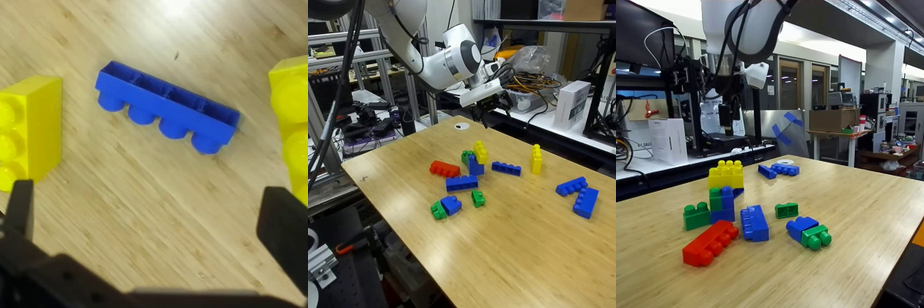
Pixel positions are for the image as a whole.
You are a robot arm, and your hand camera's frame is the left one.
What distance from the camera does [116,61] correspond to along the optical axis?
0.412 meters

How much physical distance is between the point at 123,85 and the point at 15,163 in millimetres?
126

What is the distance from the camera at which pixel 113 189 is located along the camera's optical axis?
0.475 metres

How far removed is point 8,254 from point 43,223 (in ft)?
1.444

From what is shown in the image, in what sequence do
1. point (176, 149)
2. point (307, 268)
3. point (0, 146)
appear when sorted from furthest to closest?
point (176, 149), point (0, 146), point (307, 268)

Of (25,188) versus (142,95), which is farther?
(142,95)

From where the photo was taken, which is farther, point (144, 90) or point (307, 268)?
point (144, 90)

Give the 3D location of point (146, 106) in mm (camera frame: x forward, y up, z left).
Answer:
(392, 44, 7)

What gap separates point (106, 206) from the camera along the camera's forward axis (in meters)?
0.487

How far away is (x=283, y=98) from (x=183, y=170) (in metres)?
0.200

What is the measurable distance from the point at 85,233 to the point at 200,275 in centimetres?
14.1

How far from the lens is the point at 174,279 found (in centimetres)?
49.7

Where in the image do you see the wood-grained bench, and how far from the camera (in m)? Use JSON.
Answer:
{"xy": [108, 8], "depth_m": 0.396}

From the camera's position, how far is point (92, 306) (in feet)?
0.268

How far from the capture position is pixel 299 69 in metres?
0.252

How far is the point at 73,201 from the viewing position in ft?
1.636

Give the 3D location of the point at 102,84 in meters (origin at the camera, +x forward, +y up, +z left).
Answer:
(0.391, 0.065, 0.049)

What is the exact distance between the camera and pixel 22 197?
13.3 cm

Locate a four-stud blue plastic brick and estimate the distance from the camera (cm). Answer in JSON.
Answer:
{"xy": [165, 107], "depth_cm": 38.8}
